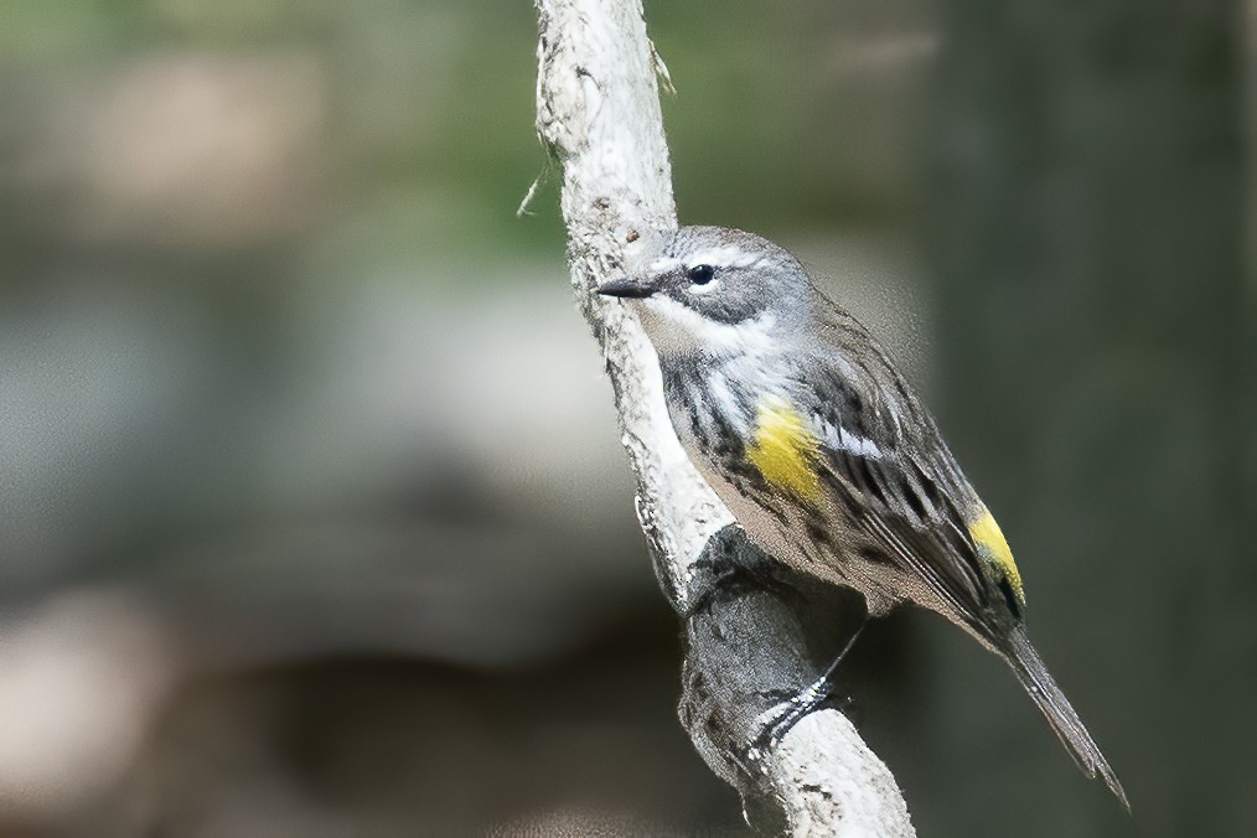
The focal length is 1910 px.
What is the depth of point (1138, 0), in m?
0.364
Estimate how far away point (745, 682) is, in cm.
34.0
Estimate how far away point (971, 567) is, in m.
0.342
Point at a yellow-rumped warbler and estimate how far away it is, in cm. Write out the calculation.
Position in the image: (828, 449)
Endpoints: (657, 253), (1126, 801)
Apparent size = sqrt((1126 - 657)^2 + (801 - 253)^2) = 721 px
True size: about 12.8 cm
Depth = focal length * true size / apparent size = 1910 * 12.8 / 721 = 33.9 cm
